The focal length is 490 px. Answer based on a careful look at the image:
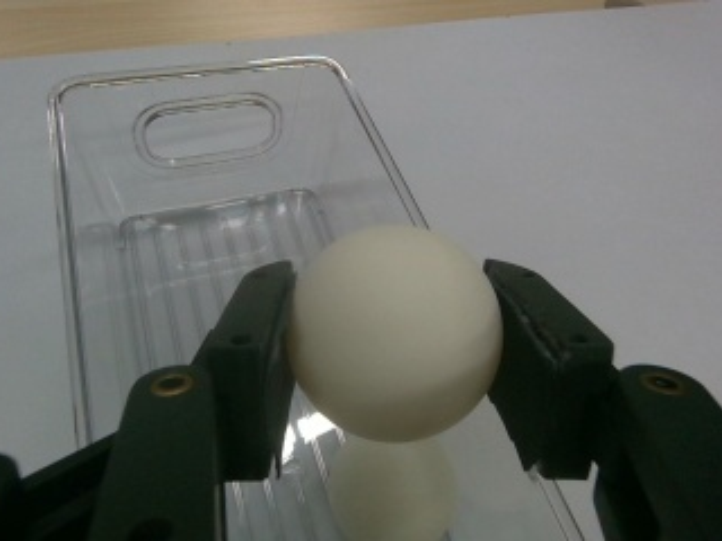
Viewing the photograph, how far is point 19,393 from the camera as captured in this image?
0.173 meters

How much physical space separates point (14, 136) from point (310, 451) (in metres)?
0.204

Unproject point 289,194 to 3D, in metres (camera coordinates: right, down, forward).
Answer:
(-0.035, -0.037, 0.236)

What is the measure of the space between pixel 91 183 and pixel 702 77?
39.9 centimetres

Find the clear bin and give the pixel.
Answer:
[75,271]

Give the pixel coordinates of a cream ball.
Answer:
(393, 332)

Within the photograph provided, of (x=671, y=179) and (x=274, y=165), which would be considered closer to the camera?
(x=274, y=165)

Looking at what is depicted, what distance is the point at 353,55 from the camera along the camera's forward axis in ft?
0.982

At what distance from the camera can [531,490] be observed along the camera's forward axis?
186 millimetres

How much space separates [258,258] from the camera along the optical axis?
216 millimetres

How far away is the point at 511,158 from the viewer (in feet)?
0.910

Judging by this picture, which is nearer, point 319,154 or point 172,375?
point 172,375

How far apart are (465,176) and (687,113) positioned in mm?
179

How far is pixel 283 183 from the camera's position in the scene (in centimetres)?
23.9

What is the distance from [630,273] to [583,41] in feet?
0.637

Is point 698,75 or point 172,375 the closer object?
point 172,375

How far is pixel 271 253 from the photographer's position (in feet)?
0.717

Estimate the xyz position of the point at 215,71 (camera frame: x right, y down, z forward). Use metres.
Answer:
(-0.051, -0.070, 0.168)

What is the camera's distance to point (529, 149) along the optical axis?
28.3 cm
